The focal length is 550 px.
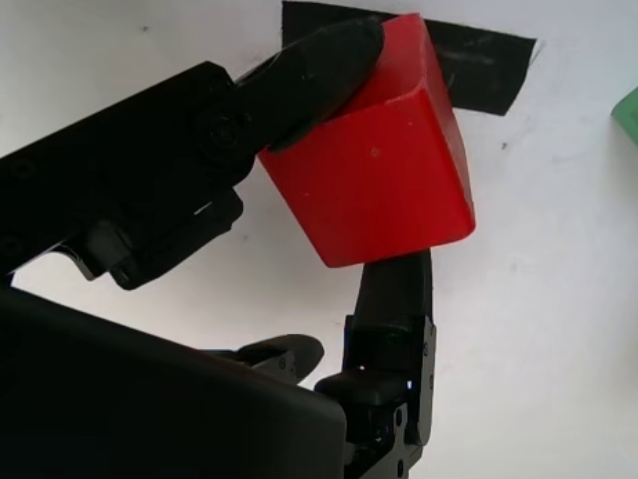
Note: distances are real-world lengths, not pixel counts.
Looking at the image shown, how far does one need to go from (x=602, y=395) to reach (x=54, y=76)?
377 millimetres

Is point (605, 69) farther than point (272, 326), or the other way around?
point (272, 326)

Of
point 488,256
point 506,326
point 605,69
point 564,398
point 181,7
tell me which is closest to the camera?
point 181,7

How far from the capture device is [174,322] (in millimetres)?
288

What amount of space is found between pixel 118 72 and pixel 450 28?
0.114 metres

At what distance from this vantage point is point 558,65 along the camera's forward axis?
0.650 ft

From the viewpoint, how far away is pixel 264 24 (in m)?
0.181

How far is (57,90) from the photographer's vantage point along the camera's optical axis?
0.192 metres

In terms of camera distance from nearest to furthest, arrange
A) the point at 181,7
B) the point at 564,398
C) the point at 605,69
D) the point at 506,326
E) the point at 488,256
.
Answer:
the point at 181,7 → the point at 605,69 → the point at 488,256 → the point at 506,326 → the point at 564,398

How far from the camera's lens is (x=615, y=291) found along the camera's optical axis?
29.1 centimetres

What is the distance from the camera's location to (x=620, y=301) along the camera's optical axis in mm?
298

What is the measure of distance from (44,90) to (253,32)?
78mm

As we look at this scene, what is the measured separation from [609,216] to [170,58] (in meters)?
0.201

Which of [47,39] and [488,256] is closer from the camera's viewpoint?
[47,39]

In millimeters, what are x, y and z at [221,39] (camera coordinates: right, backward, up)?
(-33, -183, 67)

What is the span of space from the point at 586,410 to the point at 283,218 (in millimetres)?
283

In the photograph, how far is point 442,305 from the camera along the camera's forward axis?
29.1 cm

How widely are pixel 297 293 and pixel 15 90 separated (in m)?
0.153

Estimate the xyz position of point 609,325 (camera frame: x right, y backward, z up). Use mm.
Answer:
(166, -312, -49)

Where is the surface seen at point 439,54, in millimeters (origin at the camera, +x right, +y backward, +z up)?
(42, -192, 64)

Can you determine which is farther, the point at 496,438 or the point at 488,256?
the point at 496,438

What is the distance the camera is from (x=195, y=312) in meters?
0.283

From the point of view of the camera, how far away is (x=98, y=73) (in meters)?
0.189
